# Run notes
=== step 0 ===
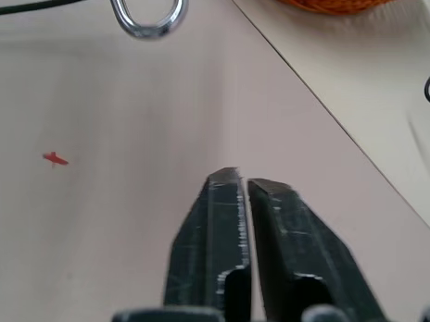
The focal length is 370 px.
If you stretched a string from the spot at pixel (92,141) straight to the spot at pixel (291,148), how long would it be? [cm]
14.6 centimeters
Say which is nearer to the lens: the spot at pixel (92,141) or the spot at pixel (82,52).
the spot at pixel (92,141)
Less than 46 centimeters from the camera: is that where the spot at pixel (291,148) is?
yes
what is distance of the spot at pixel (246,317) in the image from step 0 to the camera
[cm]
6.5 centimeters
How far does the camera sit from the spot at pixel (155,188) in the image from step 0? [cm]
23.5 centimeters
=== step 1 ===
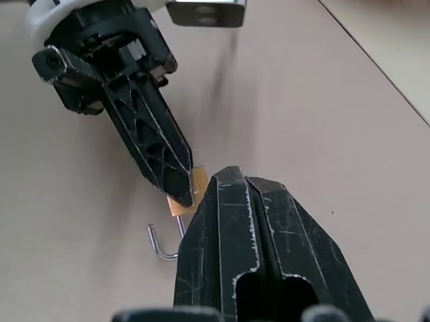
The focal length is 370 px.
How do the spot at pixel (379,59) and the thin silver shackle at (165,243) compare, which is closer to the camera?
the thin silver shackle at (165,243)
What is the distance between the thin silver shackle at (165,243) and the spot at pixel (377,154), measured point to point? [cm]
16.8 centimeters
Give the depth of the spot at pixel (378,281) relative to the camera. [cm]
21.8 centimeters
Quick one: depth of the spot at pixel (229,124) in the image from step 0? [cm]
28.2 centimeters
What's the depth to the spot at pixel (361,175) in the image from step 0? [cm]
28.7 centimeters
